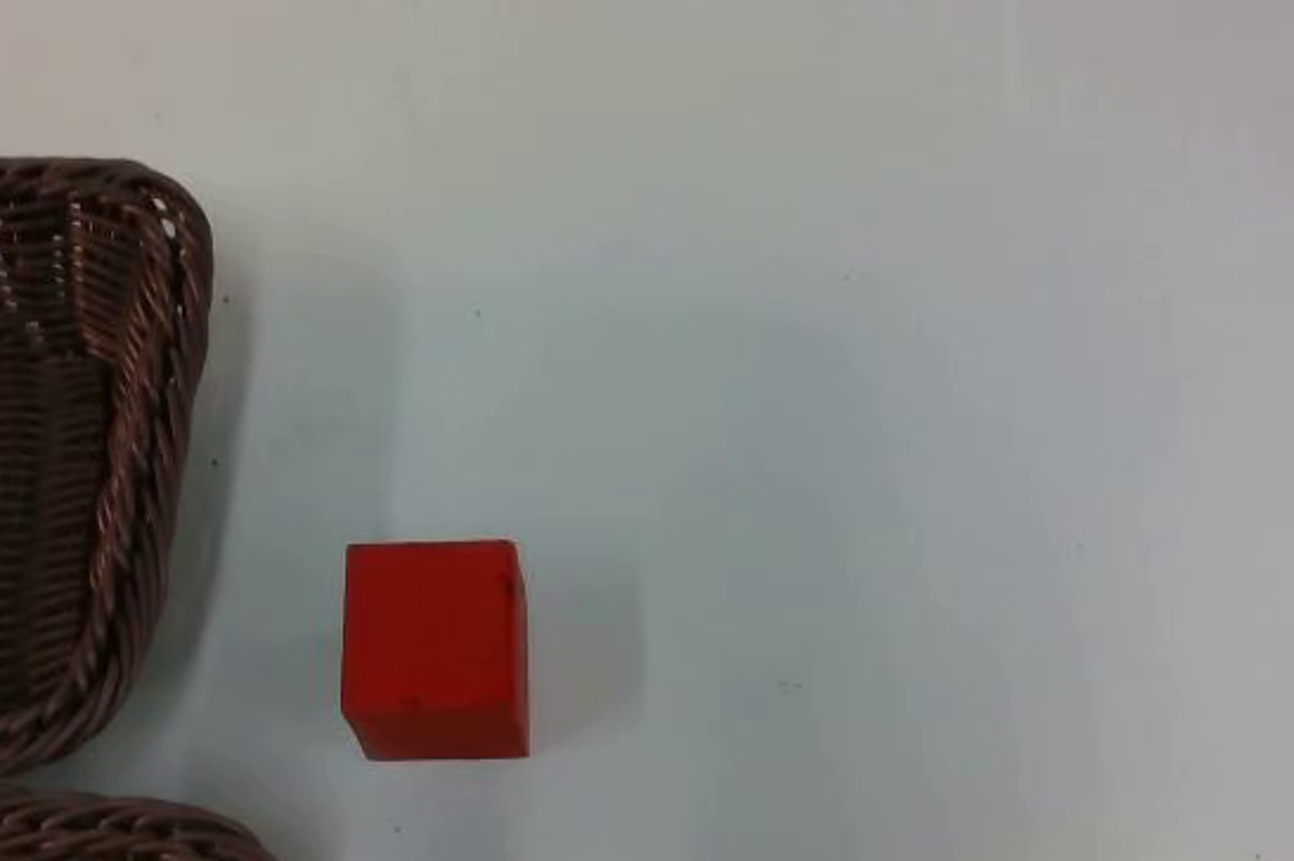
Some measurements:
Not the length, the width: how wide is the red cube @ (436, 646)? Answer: 2.0 inches
